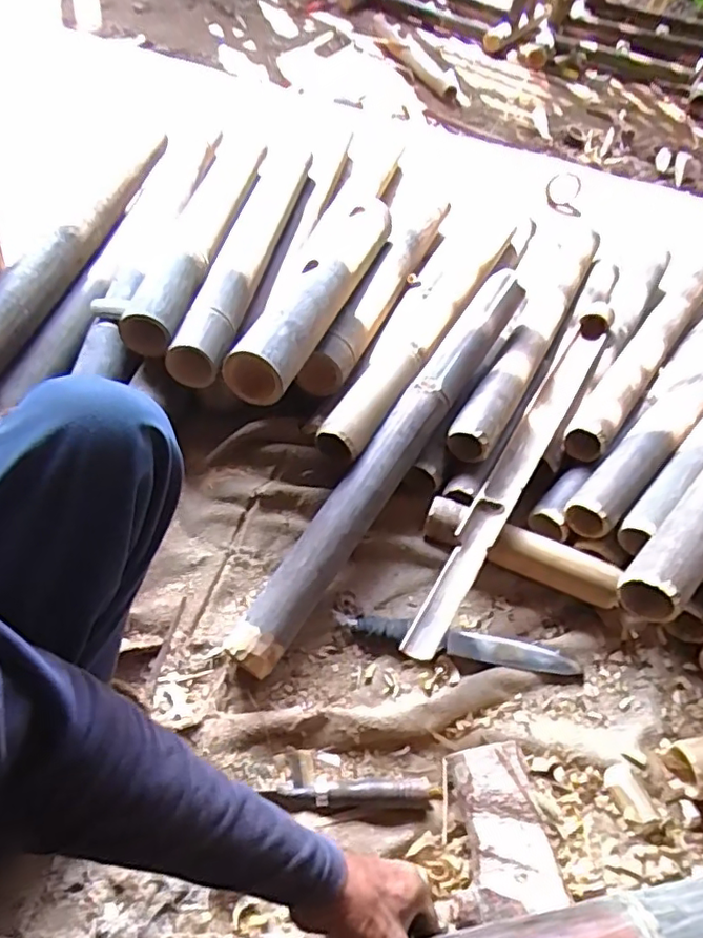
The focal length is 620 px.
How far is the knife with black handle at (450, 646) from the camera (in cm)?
70.2
